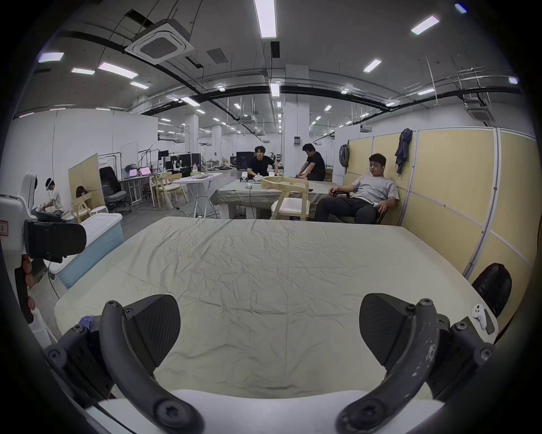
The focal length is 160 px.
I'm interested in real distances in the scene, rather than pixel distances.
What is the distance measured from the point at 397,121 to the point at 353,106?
7.498ft

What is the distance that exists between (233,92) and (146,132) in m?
3.704

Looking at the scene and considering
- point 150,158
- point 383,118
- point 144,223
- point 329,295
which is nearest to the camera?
point 329,295

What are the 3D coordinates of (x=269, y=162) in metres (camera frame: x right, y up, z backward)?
(-0.032, 1.121, -3.160)

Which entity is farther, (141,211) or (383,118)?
(383,118)

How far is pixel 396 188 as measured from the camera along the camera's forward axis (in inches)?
55.55

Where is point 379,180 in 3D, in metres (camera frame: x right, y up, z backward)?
(1.221, 0.421, -1.516)

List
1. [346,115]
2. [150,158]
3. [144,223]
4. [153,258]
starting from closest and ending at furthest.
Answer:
[153,258]
[144,223]
[150,158]
[346,115]

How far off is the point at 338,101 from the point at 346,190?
21.733ft

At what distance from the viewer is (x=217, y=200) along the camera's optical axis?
208.1 centimetres

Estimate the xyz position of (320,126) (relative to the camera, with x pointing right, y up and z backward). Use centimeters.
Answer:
(240.9, 448.1, -683.1)

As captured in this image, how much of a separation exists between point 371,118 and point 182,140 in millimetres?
9770

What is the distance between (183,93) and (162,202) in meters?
5.118

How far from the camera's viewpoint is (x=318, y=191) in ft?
6.739

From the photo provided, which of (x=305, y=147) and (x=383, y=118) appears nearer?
(x=305, y=147)

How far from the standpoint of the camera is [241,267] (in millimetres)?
640

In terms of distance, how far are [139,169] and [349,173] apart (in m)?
4.535

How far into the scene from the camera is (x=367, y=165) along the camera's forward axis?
217.2 centimetres

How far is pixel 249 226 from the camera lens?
102.0 centimetres

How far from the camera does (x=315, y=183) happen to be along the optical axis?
9.058 ft

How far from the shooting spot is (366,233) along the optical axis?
935 millimetres

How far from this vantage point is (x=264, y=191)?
2021mm

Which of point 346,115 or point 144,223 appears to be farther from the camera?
point 346,115
